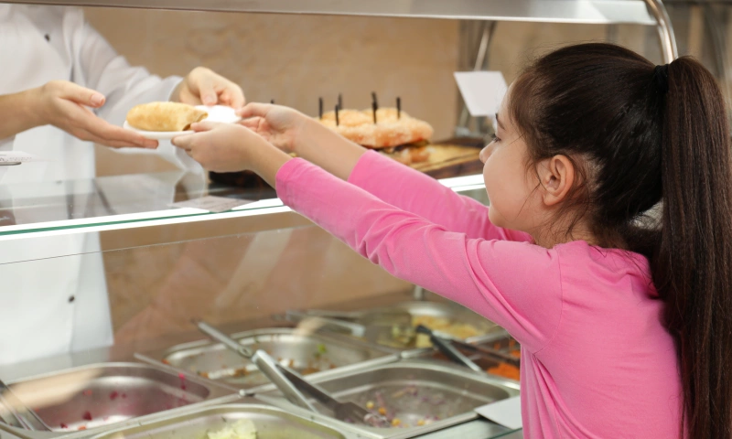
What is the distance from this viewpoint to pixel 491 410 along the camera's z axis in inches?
46.7

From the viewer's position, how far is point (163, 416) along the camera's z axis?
1143 millimetres

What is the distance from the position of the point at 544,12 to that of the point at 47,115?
0.80 m

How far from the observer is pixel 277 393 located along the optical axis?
1.25 m

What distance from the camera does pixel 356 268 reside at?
5.11ft

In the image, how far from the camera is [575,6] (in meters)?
1.28

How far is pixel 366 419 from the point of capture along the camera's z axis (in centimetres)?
117

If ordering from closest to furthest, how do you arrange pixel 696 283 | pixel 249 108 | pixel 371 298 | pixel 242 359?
pixel 696 283, pixel 249 108, pixel 242 359, pixel 371 298

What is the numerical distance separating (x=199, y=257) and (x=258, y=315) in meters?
0.30

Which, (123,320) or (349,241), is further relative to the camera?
(123,320)

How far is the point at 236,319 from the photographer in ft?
4.75

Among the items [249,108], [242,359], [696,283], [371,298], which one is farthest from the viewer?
[371,298]

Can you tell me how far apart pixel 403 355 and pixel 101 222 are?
2.59ft

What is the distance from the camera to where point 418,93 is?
1727 mm

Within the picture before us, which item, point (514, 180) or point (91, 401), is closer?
point (514, 180)

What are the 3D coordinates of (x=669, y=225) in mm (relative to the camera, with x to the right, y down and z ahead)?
(348, 7, 827)

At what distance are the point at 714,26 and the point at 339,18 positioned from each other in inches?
65.1

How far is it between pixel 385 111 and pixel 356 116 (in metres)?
0.09

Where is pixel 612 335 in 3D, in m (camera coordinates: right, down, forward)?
(0.29, 0.14, 0.84)

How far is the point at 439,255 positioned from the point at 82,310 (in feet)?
2.11

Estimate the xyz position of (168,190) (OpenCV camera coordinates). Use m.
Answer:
(-0.29, -0.04, 1.04)

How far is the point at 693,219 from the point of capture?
816 millimetres

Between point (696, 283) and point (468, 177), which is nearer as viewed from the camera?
point (696, 283)
